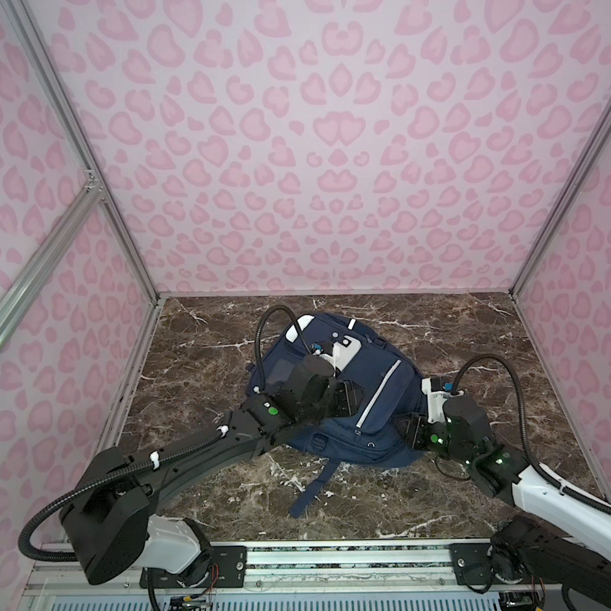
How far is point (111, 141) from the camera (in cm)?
89.4
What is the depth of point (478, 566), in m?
0.742
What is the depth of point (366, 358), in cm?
98.4
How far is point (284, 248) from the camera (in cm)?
114.2
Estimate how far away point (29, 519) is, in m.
0.381
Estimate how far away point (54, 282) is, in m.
0.836
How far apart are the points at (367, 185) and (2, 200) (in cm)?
78.1
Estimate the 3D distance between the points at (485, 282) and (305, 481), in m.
0.863
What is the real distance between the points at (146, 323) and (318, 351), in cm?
75.2
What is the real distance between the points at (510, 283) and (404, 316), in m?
0.395
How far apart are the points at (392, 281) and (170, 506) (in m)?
0.891
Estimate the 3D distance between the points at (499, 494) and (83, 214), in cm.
99.5
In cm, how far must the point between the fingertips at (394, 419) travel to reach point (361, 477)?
15.8
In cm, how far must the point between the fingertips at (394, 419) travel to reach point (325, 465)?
19.5
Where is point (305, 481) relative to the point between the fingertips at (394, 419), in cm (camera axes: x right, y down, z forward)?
-19.5, 14.4, 2.2
